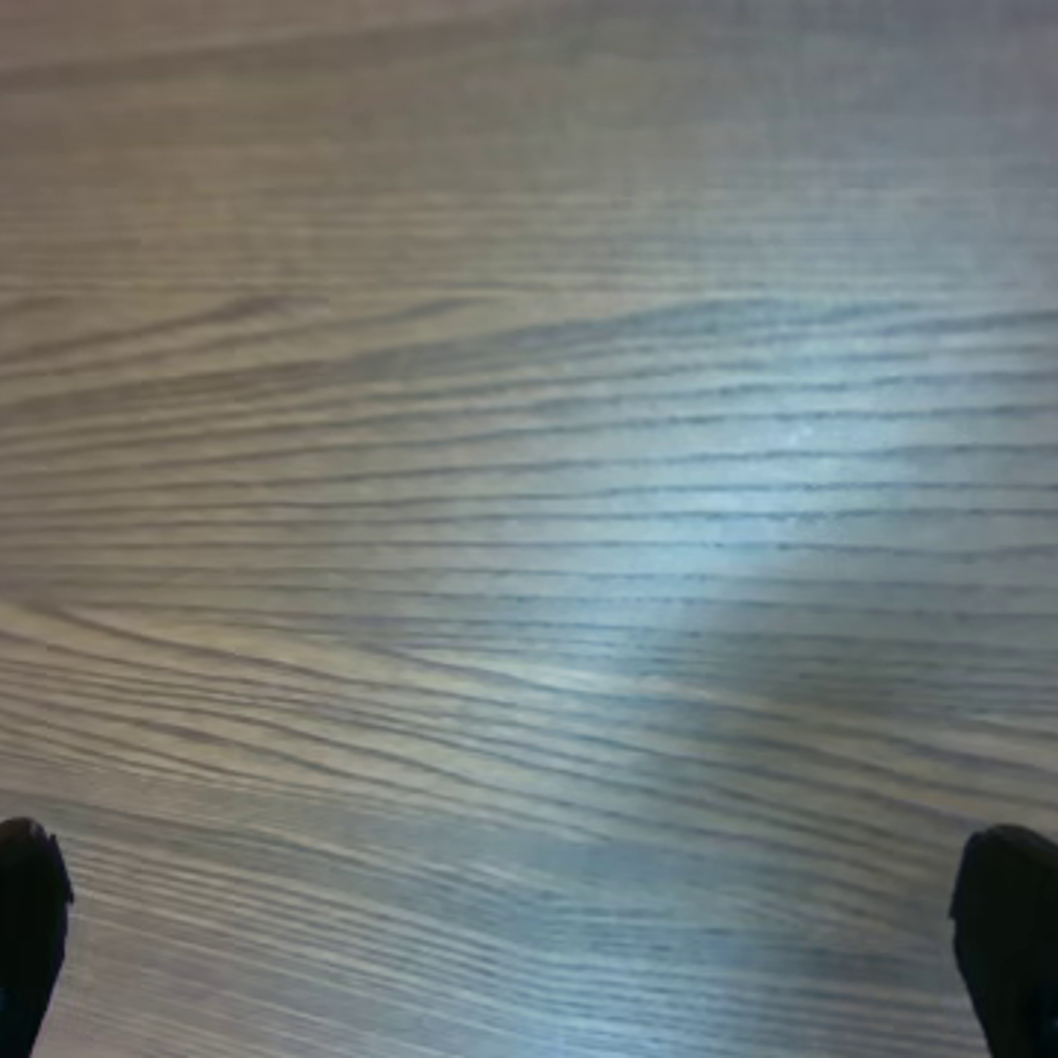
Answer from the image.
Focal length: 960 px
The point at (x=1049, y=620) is 0 cm above the table.
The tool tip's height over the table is 21 cm.
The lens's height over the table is 30 cm.
